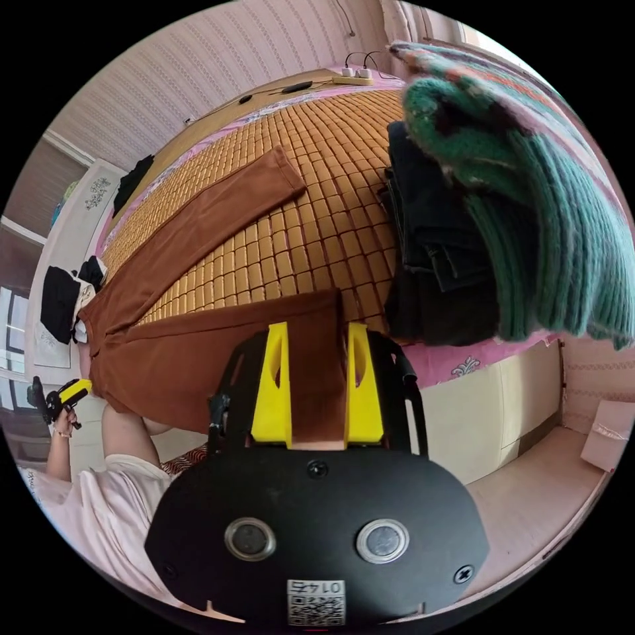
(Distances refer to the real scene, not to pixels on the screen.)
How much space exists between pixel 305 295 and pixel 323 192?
0.479 ft

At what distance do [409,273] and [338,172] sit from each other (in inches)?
7.37

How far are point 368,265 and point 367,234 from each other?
3.7cm

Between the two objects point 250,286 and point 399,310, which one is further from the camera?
point 250,286

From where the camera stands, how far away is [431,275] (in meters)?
0.113

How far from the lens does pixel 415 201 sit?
0.294 ft

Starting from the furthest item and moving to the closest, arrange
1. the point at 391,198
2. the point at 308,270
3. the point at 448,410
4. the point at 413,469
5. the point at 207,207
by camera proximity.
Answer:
the point at 448,410
the point at 207,207
the point at 308,270
the point at 391,198
the point at 413,469

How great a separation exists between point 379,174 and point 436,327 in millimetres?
212

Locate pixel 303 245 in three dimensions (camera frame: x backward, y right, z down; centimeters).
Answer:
(-20.0, -1.6, -8.8)

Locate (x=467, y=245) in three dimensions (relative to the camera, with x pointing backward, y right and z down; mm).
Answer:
(-75, 81, -41)

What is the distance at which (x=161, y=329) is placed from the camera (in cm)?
23.2

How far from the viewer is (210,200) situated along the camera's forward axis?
10.30 inches

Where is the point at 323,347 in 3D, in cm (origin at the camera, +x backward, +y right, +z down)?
(-16.6, 0.5, 2.2)

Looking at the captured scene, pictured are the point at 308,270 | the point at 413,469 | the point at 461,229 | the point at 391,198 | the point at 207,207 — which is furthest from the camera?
the point at 207,207

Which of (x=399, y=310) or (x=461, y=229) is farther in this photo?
(x=399, y=310)

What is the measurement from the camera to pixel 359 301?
17.4 centimetres

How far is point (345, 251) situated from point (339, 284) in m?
0.037

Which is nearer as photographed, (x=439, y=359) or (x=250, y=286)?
(x=439, y=359)

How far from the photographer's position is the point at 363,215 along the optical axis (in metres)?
0.186

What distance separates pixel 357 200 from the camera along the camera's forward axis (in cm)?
19.1

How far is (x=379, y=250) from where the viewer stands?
17.6 cm

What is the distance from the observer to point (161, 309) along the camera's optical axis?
252 millimetres

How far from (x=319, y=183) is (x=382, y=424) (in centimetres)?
27.3
